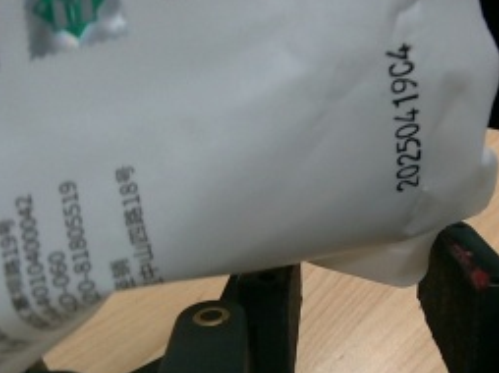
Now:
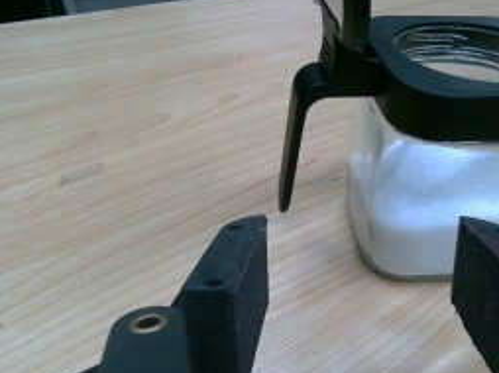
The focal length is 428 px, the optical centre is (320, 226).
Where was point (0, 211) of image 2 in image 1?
out of view
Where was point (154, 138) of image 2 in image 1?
out of view
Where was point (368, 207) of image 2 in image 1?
out of view
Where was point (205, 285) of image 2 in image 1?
on the gripper
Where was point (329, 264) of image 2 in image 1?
out of view
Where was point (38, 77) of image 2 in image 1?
out of view
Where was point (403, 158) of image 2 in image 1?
out of view
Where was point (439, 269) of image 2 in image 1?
out of view
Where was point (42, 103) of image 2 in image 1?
out of view
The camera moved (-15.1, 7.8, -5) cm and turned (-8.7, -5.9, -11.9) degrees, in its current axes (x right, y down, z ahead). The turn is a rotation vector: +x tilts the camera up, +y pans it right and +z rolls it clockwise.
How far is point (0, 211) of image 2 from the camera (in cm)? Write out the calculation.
In image 1: out of view, so can't triangulate
Estimated depth: about 19.6 cm
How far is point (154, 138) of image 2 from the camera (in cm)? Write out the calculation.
In image 1: out of view, so can't triangulate
Estimated depth: about 24.8 cm
